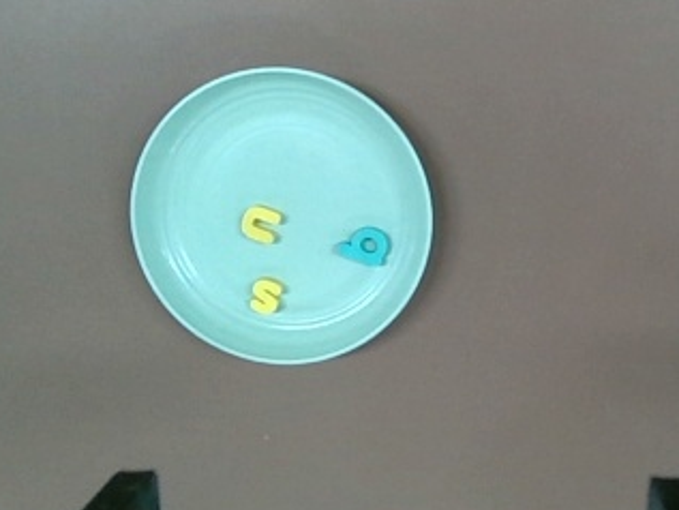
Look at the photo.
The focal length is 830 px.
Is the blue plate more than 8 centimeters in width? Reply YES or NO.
YES

